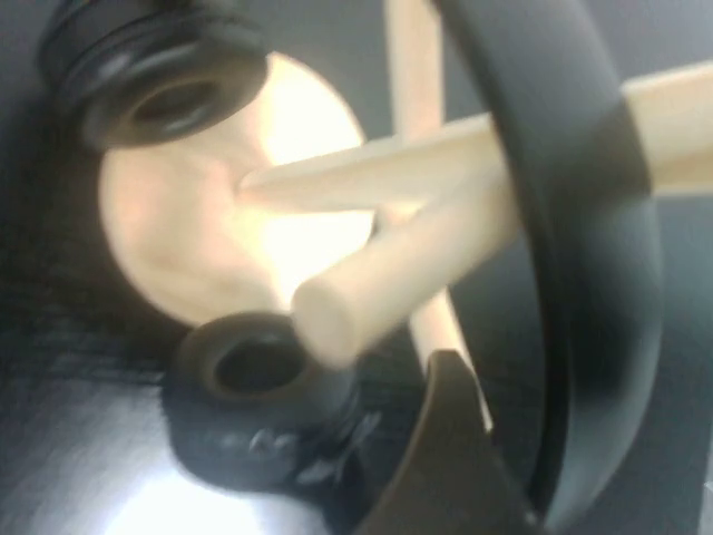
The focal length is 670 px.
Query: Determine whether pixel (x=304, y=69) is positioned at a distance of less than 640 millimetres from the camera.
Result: yes
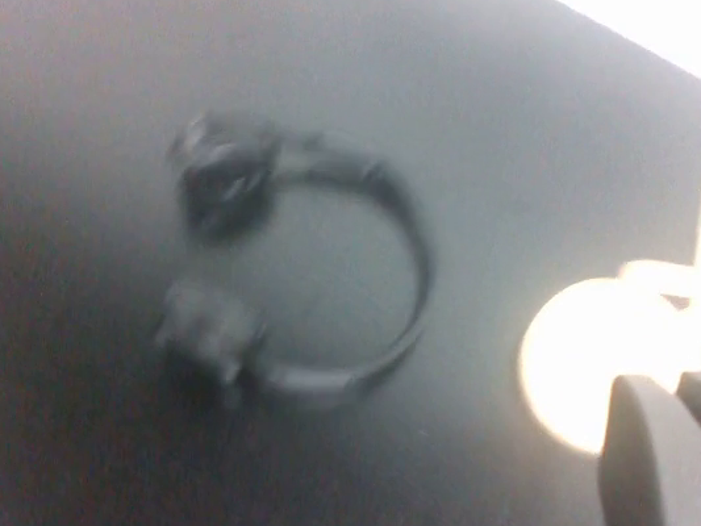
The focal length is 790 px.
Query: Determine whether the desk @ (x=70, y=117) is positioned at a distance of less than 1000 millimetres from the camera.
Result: yes
